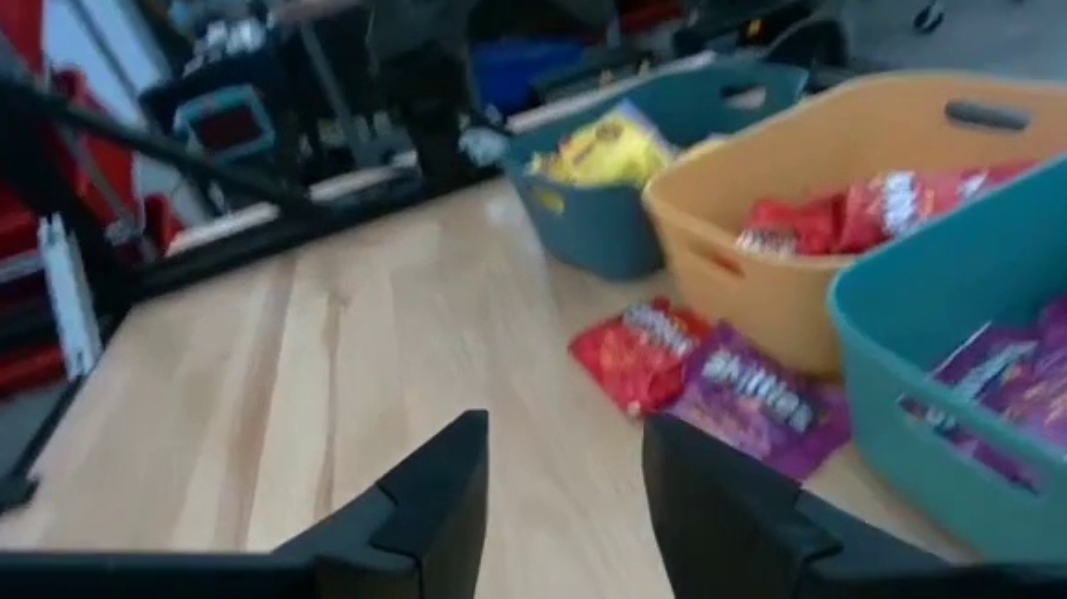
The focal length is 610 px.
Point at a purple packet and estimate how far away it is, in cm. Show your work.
Position in the image: (775, 415)
Endpoints: (688, 363), (841, 444)
Span in the image = √((841 - 688)² + (444 - 363)²) = 173 px
Actual span ≈ 7.8 cm
Depth = focal length · actual span / span in the image = 610 · 7.8 / 173 = 27.5 cm
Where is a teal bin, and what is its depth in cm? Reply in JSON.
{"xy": [973, 274], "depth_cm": 26.4}
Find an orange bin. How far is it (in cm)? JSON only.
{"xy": [927, 119], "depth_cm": 37.1}
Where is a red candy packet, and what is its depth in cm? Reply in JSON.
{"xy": [631, 350], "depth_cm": 34.0}
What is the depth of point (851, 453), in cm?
25.9
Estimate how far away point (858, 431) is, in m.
0.240
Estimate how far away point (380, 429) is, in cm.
35.7
